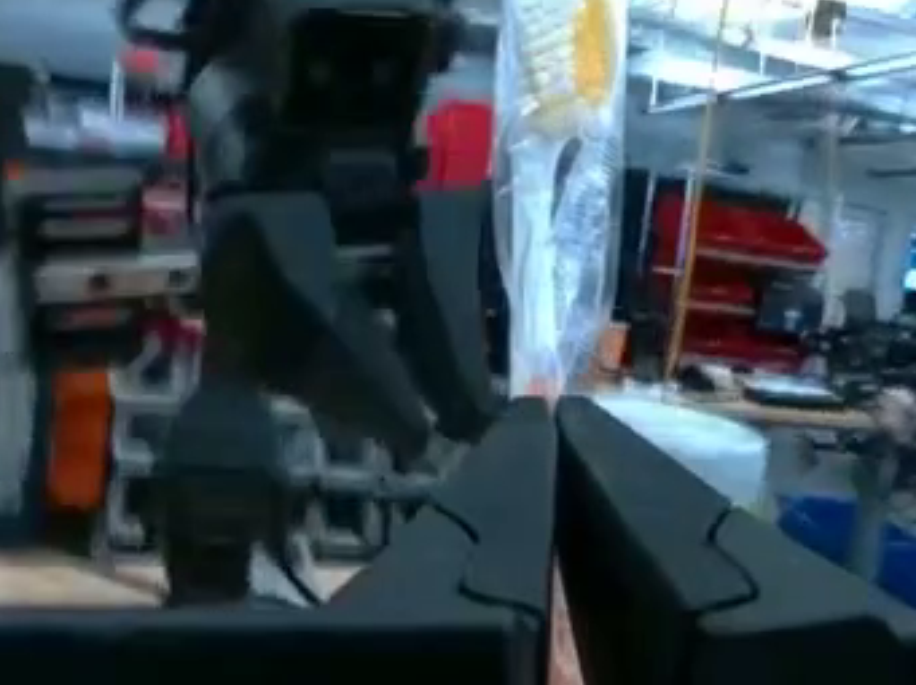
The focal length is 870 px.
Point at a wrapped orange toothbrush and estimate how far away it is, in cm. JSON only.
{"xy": [560, 89], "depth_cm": 12.2}
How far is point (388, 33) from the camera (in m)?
0.251
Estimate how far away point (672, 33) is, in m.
4.827
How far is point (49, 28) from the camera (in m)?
4.451
